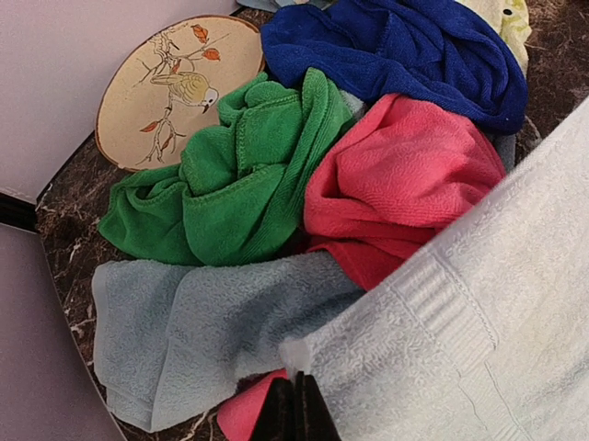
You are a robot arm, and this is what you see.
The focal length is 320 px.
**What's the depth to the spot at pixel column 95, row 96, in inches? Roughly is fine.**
approx. 13 inches

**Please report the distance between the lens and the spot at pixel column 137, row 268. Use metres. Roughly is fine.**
approx. 0.24 metres

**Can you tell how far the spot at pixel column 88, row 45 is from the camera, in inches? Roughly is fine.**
approx. 11 inches

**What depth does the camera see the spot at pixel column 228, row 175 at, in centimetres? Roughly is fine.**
approx. 21 centimetres

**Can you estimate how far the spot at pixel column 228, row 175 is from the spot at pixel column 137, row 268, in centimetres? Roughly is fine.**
approx. 11 centimetres

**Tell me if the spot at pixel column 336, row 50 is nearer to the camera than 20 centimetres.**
no

